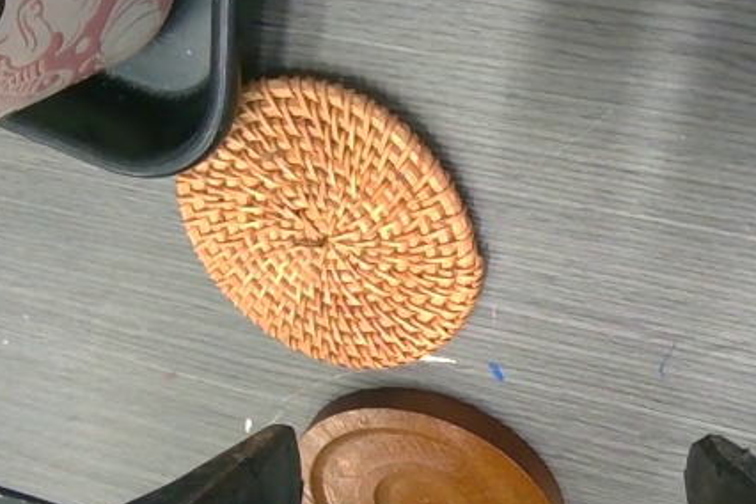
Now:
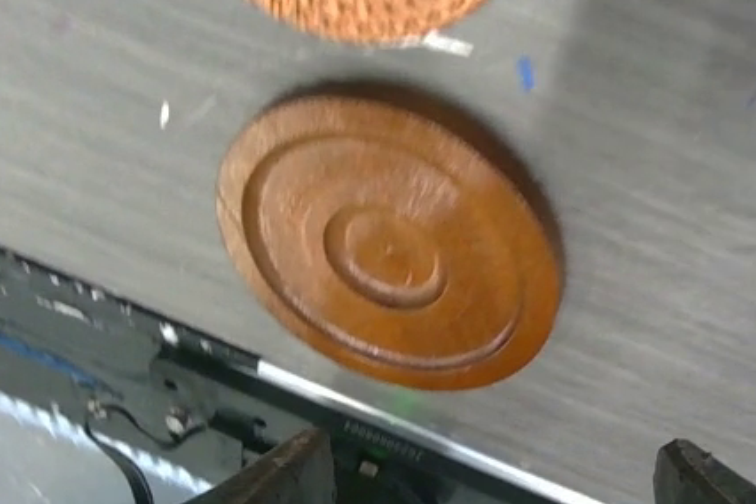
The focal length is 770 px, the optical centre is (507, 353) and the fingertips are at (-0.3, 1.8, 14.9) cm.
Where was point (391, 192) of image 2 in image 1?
[417, 463]
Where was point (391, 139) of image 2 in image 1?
[409, 428]
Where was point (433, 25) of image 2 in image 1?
[423, 352]
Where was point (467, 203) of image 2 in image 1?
[474, 465]
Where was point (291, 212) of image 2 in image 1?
[347, 485]
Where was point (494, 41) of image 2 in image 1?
[468, 355]
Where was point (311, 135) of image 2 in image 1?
[351, 432]
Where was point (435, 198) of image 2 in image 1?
[449, 464]
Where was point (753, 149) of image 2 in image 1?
[673, 400]
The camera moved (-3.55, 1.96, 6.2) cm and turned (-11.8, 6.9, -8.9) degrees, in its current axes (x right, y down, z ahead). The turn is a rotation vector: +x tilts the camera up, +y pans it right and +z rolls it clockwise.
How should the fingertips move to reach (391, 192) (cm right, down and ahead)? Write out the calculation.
Same point in image 1: (417, 463)
Lens distortion: small
Corrected for the turn = (417, 463) rotated by (11.8, -6.9, 8.9) degrees = (318, 282)
Disparity in y = 282 - 192 = 90 px
Pixels from centre = 282 - 353 = -71 px
Depth = (focal length * move down - pixels from centre * move ahead) / disparity = (770 * 1.96 - (-71) * 6.2) / 90 = (1509.2 - (-440.2)) / 90 = 1949.4 / 90 = 21.7 cm
Right of the camera = (x - centre x) * depth / focal length = (391 - 507) * 21.7 / 770 = -3.3 cm
Down from the camera = (y - centre y) * depth / focal length = (192 - 353) * 21.7 / 770 = -4.5 cm
Offset = (right, down, depth) - fingertips = (-3.3, -4.5, 21.7) - (-0.3, 1.8, 14.9) = (-3.0, -6.3, 6.8) cm
Between the fingers? no
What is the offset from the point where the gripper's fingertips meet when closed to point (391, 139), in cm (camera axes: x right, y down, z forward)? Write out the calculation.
Same point in image 1: (409, 428)
Lens distortion: small
Corrected for the turn = (409, 428) rotated by (11.8, -6.9, 8.9) degrees = (314, 245)
Disparity in y = 245 - 139 = 106 px
Pixels from centre = 245 - 353 = -108 px
Depth = (focal length * move down - pixels from centre * move ahead) / disparity = (770 * 1.96 - (-108) * 6.2) / 106 = (1509.2 - (-669.6)) / 106 = 2178.8 / 106 = 20.6 cm
Right of the camera = (x - centre x) * depth / focal length = (391 - 507) * 20.6 / 770 = -3.1 cm
Down from the camera = (y - centre y) * depth / focal length = (139 - 353) * 20.6 / 770 = -5.7 cm
Offset = (right, down, depth) - fingertips = (-3.1, -5.7, 20.6) - (-0.3, 1.8, 14.9) = (-2.8, -7.5, 5.7) cm
Between the fingers? no
